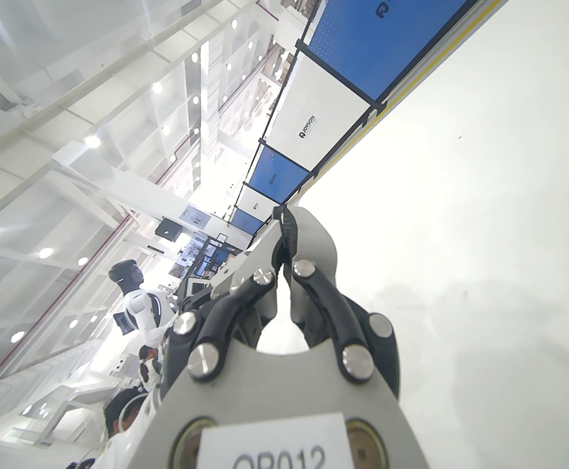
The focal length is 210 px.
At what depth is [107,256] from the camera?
5.631m

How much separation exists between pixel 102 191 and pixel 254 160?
3.851 m

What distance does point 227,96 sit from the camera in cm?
669.5

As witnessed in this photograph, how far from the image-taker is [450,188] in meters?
0.201

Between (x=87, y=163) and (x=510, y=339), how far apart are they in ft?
19.545

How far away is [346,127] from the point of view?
244.1cm

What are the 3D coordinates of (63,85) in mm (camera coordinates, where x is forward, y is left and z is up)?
(3910, 4526, 2748)

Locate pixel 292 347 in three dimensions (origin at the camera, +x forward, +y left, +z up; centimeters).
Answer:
(30.9, -0.7, -19.2)

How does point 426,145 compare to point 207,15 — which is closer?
point 426,145

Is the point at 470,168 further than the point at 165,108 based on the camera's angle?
No

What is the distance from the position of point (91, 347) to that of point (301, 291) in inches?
339.48

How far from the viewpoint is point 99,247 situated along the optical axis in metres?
5.803

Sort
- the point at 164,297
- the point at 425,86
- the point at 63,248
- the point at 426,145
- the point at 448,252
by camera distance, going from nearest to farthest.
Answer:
1. the point at 448,252
2. the point at 426,145
3. the point at 425,86
4. the point at 164,297
5. the point at 63,248

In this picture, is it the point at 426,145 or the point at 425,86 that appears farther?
the point at 425,86

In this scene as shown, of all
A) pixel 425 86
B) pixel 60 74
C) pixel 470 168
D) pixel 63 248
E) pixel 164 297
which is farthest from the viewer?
pixel 63 248

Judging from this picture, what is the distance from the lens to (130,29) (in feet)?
14.235

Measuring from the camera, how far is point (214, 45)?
573.3 centimetres

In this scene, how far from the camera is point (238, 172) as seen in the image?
6840mm

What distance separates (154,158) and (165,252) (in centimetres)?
295.6

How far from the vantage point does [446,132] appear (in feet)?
0.797

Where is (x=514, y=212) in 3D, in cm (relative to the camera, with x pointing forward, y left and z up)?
(14.3, -16.1, 0.7)

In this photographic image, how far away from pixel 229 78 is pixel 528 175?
8.198m

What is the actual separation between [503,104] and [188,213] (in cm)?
565.0
